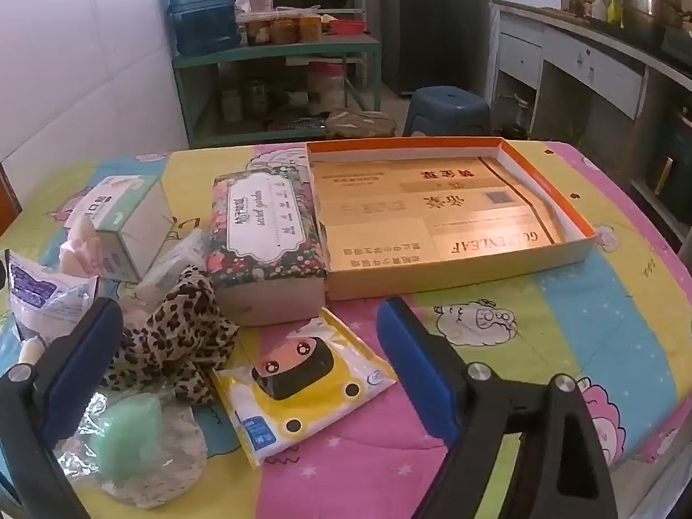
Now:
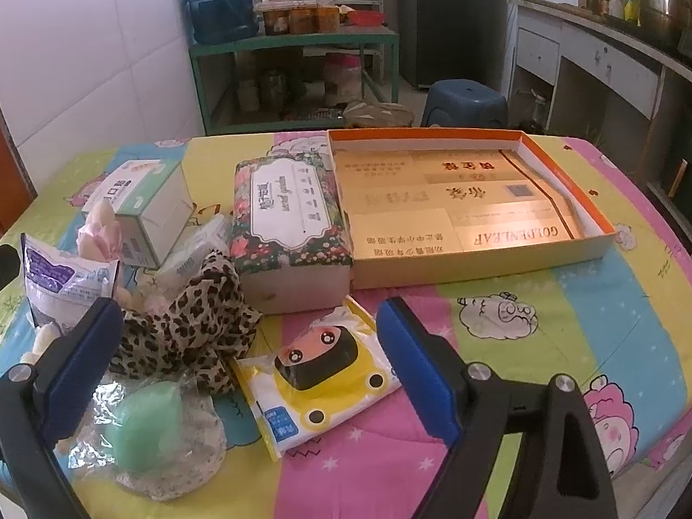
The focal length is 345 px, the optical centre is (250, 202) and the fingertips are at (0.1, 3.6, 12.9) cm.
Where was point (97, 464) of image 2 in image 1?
[82, 472]
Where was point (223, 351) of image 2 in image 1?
[201, 363]
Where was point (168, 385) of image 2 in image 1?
[148, 397]
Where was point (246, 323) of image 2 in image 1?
[223, 336]
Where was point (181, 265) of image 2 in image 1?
[160, 280]
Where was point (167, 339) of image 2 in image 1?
[145, 352]
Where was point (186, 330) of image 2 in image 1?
[163, 344]
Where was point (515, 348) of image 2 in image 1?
[494, 354]
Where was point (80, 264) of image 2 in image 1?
[62, 279]
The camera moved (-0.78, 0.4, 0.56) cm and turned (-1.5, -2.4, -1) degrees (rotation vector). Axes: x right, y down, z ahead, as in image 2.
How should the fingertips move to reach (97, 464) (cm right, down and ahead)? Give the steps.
Match in image 1: (82, 472)
Lens distortion: too large to triangulate
Depth ≈ 15.3 cm
Right of the camera ≈ -9.6 cm
Down from the camera ≈ 16.4 cm
From the fingertips = (right, down, depth) - fingertips = (-9.6, 16.4, 15.3) - (0.1, 3.6, 12.9) = (-9.7, 12.8, 2.4) cm
Between the fingers? no
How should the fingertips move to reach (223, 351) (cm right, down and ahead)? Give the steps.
Match in image 1: (201, 363)
Lens distortion: too large to triangulate
Depth ≈ 20.6 cm
Right of the camera ≈ -1.7 cm
Down from the camera ≈ 9.6 cm
From the fingertips = (right, down, depth) - fingertips = (-1.7, 9.6, 20.6) - (0.1, 3.6, 12.9) = (-1.8, 6.0, 7.7) cm
Between the fingers? no
